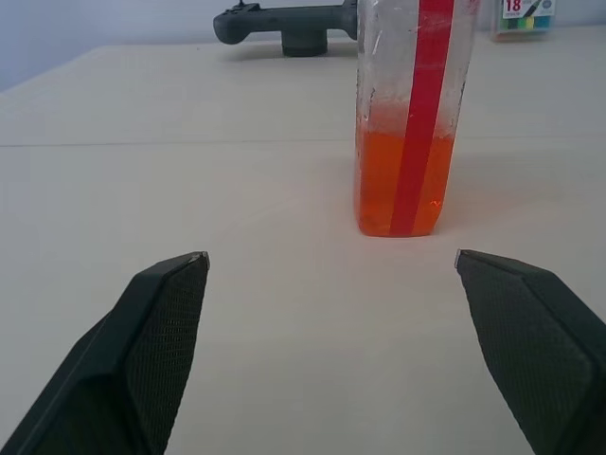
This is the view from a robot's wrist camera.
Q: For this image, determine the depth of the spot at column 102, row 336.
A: 6.2 cm
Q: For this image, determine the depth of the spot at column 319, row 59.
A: 49.1 cm
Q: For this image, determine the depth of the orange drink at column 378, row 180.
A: 17.7 cm
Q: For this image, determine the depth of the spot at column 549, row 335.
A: 6.5 cm
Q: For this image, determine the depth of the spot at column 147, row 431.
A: 6.4 cm
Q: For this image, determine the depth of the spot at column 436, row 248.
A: 18.5 cm
